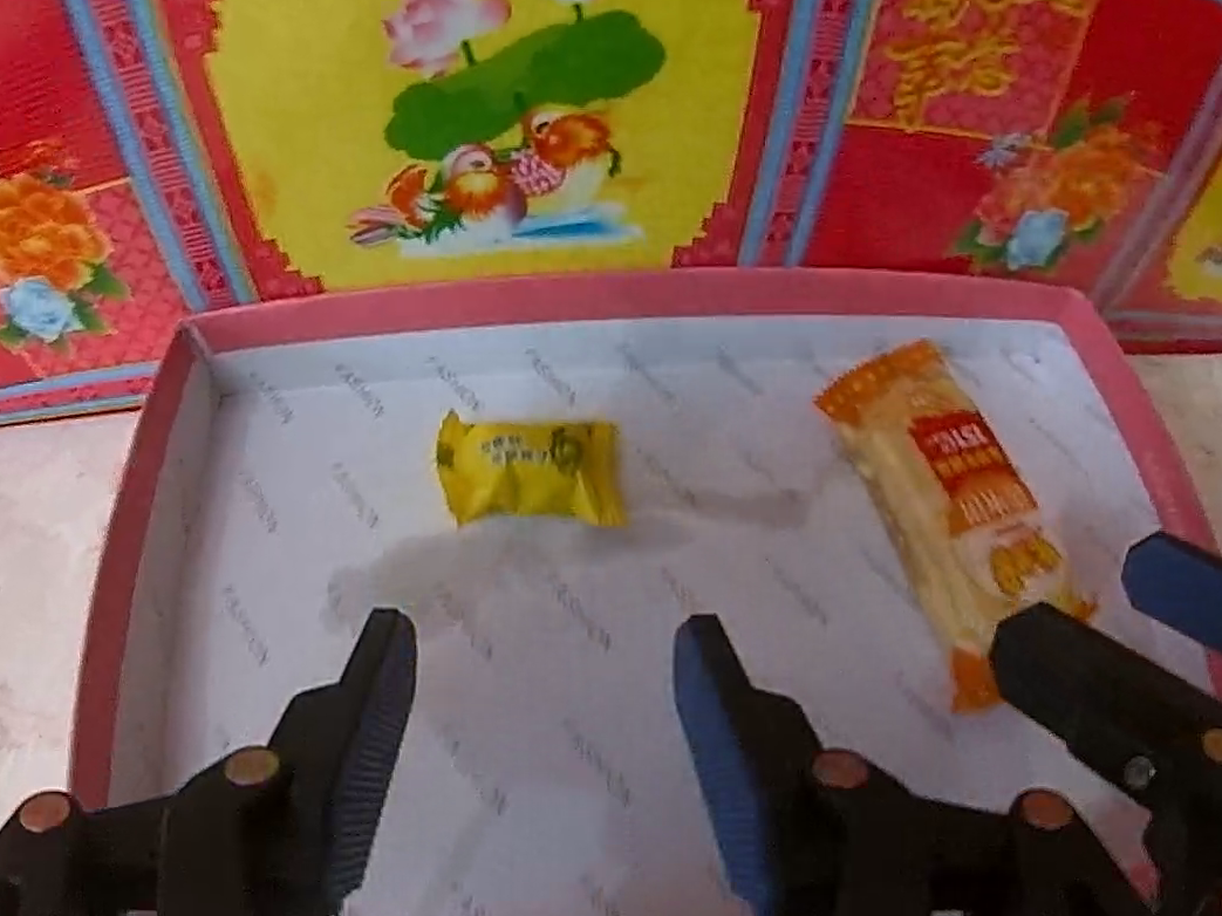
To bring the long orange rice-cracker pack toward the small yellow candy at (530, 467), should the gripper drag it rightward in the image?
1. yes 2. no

2. no

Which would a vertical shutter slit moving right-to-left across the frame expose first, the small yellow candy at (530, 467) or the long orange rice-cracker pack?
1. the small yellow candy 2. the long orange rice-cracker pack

2. the long orange rice-cracker pack

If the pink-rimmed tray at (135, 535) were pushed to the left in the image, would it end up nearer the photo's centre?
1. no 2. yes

1. no

